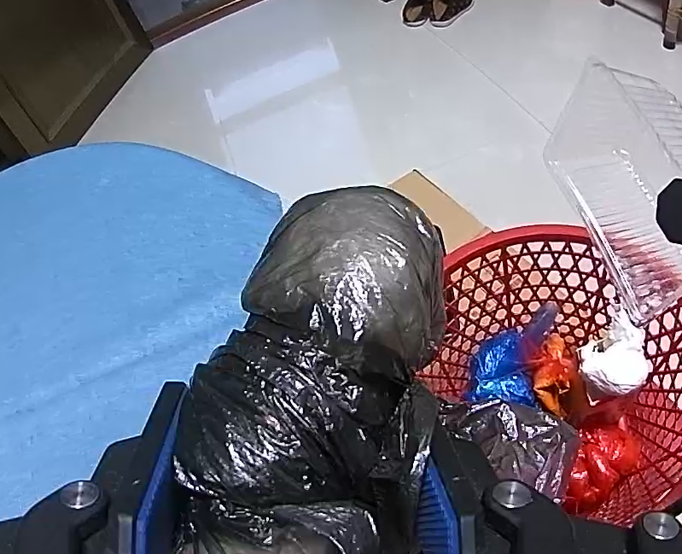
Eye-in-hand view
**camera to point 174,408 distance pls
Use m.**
Roughly 0.102 m.

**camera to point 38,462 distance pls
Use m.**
Roughly 0.312 m.

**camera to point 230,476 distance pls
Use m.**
Roughly 0.091 m.

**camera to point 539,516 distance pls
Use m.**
Roughly 0.072 m.

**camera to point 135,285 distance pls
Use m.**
Roughly 0.395 m.

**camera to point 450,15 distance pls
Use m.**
Roughly 1.729 m.

